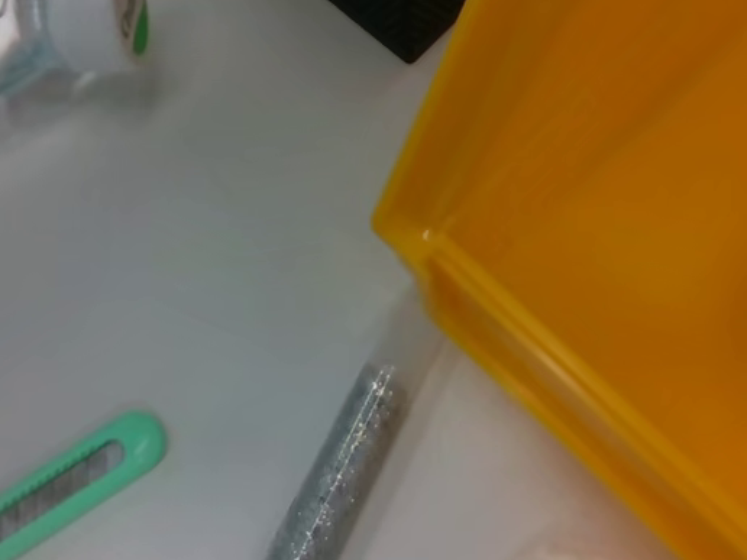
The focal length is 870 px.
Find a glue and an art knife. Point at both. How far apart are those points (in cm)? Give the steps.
Glue: pixel (329, 499), depth ≈ 21.6 cm
Art knife: pixel (18, 523), depth ≈ 22.7 cm
Offset across the image ≈ 8.1 cm
Depth offset = 22.7 − 21.6 = 1.1 cm
Total distance = √(offset across the image² + depth offset²) = √(8.1² + 1.1²) = 8.2 cm
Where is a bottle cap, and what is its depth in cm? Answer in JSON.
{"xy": [89, 2], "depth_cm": 22.2}
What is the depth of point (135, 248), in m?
0.25
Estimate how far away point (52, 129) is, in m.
0.26
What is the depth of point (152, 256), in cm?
24.7
